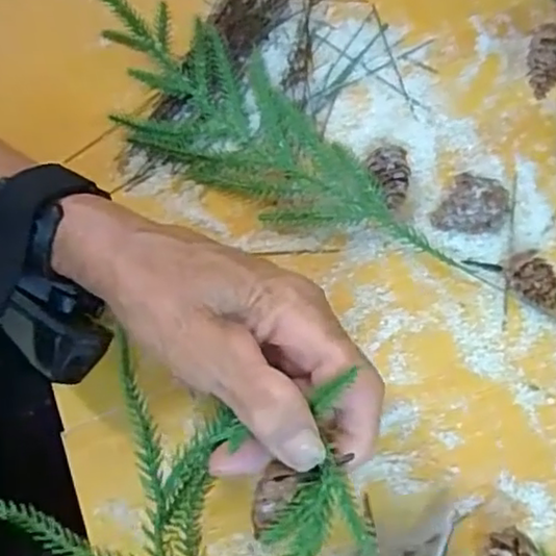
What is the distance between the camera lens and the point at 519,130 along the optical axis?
1.278 ft

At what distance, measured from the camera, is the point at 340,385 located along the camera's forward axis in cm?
24.3

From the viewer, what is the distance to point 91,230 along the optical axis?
0.854 feet

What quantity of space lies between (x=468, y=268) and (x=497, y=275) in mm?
16

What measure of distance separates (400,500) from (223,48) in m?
0.268

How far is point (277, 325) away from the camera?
24.8 centimetres

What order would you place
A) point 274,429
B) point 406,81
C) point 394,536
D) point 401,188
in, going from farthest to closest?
point 406,81
point 401,188
point 394,536
point 274,429

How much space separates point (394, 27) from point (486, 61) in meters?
0.061

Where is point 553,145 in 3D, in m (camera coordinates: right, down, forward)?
(0.157, -0.076, 0.384)

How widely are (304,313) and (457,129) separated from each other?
0.648 feet

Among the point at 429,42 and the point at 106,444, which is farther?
the point at 429,42

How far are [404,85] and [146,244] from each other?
0.220 meters

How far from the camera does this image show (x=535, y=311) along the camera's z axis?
343 mm

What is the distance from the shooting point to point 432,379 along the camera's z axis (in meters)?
0.333

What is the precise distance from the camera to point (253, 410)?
234mm

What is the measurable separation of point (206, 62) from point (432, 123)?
13.6 centimetres

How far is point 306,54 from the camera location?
0.409 metres

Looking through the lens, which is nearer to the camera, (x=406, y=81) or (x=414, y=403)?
(x=414, y=403)

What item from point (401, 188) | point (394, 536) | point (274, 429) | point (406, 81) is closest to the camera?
point (274, 429)

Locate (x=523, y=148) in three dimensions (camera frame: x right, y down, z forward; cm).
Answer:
(14.0, -7.4, 38.4)

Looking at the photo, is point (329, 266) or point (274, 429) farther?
point (329, 266)

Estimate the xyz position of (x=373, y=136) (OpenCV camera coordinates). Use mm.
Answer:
(55, -81, 388)

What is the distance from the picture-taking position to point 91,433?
330mm
